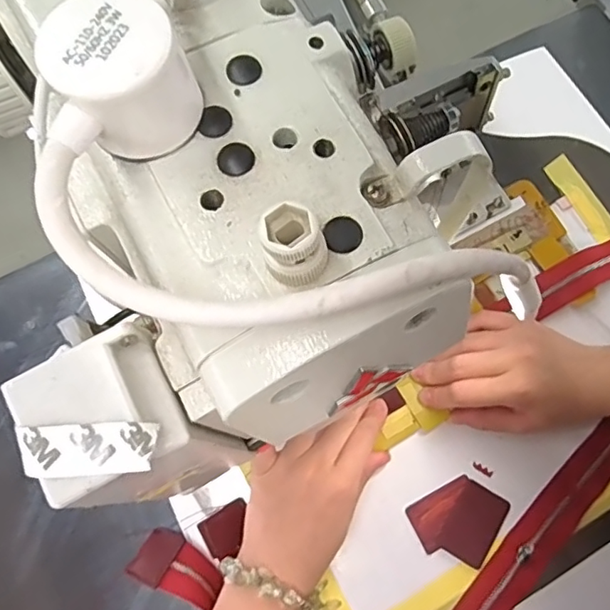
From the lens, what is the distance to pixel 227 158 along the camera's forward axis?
18.8 cm

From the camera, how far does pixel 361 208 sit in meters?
0.178

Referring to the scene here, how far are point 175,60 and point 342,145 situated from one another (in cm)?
5.8

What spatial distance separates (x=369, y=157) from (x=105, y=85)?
0.267ft

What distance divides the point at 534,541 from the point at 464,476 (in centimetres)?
6.4

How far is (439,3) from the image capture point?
1.825 feet

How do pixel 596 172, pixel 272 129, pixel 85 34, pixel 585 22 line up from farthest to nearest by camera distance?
pixel 585 22 > pixel 596 172 > pixel 272 129 > pixel 85 34

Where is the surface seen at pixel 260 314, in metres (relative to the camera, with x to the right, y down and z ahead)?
(-0.011, 0.003, 0.157)

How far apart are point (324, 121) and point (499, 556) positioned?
32.6 cm

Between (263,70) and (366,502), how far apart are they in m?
0.305

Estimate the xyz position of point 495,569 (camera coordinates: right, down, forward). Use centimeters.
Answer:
(13.3, 18.3, 36.8)

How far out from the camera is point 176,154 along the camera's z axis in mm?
190

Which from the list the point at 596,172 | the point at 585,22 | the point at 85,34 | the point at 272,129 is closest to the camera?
the point at 85,34

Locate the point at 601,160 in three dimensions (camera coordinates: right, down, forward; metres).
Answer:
(0.262, -0.127, 0.454)

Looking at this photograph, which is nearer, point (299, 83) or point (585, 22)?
point (299, 83)

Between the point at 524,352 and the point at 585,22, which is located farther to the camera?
the point at 585,22

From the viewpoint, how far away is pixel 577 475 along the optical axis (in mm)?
383

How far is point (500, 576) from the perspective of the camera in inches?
14.42

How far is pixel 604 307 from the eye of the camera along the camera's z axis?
16.17 inches

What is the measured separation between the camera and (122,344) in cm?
18.9

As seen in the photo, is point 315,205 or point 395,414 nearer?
point 315,205

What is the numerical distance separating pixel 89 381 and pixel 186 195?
0.220 ft

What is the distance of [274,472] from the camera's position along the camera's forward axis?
361 mm
